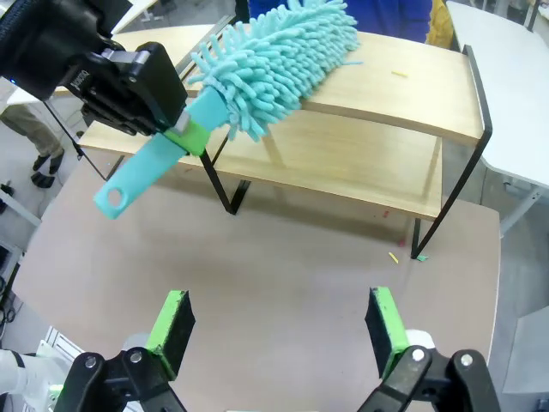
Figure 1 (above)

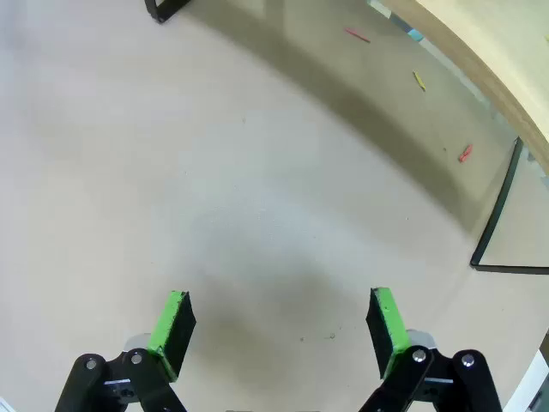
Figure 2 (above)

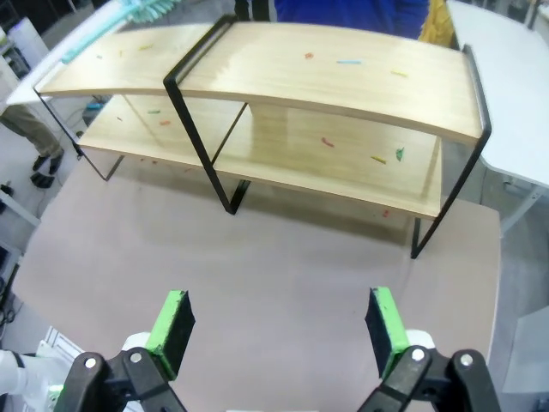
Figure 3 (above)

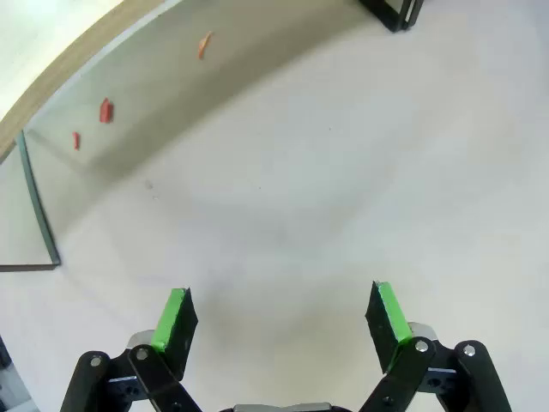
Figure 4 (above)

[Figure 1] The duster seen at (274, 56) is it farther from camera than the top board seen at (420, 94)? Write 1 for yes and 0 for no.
0
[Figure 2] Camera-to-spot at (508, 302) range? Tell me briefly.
Looks like 27.7 cm.
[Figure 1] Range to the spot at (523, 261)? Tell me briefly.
That's 120.4 cm.
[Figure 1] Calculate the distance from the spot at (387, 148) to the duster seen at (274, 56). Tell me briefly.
The distance is about 31.6 cm.
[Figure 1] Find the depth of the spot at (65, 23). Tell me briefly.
I'd estimate 12.7 cm.
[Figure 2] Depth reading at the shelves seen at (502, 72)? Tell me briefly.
That's 10.8 cm.
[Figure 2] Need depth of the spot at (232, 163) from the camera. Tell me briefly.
Roughly 25.1 cm from the viewpoint.
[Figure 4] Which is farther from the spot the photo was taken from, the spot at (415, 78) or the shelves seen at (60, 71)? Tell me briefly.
The spot at (415, 78), it's more distant.
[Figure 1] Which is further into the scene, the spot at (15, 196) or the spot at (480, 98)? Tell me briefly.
The spot at (15, 196) is further.
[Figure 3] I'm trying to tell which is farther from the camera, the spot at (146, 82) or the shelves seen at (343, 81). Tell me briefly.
The spot at (146, 82) is farther.
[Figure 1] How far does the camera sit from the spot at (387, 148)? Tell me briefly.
I'd say 52.3 cm.
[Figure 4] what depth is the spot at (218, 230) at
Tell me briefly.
The camera is 24.4 cm from the spot at (218, 230).
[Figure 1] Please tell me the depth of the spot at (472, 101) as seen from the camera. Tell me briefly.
32.4 cm or so.
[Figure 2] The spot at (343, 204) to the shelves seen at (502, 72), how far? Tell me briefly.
Approximately 17.1 cm.
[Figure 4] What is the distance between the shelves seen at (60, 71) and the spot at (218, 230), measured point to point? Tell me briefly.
Roughly 16.8 cm in a straight line.
